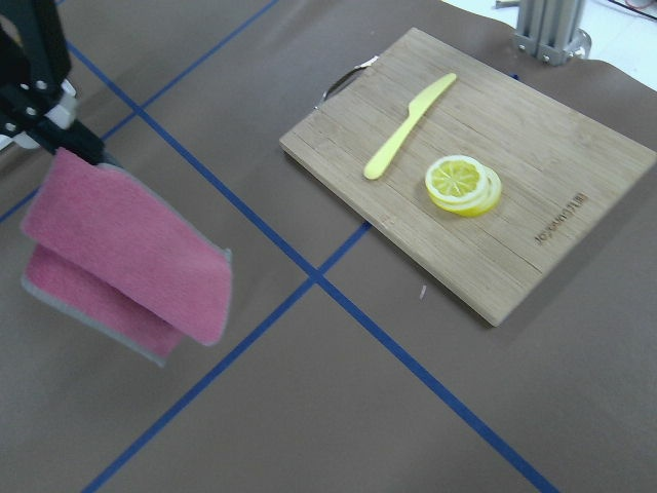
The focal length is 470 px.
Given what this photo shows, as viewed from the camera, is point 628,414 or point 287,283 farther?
point 287,283

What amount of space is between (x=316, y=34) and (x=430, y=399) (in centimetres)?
52.4

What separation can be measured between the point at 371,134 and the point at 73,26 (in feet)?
2.10

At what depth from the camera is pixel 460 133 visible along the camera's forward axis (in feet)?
1.73

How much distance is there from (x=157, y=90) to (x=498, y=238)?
1.751 ft

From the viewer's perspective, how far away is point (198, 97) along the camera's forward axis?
26.67 inches

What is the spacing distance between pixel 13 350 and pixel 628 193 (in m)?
0.68

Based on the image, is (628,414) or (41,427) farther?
(41,427)

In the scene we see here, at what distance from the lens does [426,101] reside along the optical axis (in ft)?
1.82

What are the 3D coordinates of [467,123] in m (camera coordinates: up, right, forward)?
(0.136, 0.154, 0.531)

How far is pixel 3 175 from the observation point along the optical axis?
0.69m

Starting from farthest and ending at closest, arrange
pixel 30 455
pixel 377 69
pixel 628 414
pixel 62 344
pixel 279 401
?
pixel 377 69 → pixel 62 344 → pixel 30 455 → pixel 279 401 → pixel 628 414

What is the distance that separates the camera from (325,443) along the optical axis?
16.45 inches

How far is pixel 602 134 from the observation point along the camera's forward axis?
48.7 centimetres

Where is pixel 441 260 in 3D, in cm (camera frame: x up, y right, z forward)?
(-1.5, 10.9, 46.0)

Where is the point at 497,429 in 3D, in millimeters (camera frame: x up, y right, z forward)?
(-153, 139, 392)

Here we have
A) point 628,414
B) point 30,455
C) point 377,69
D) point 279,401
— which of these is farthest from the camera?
point 377,69

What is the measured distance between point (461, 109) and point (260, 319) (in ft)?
1.07

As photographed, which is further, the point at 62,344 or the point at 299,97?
the point at 299,97

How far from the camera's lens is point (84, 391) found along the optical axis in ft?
1.62

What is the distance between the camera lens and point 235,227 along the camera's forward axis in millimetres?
552

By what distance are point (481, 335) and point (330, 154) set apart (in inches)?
10.37

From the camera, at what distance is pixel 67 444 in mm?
472
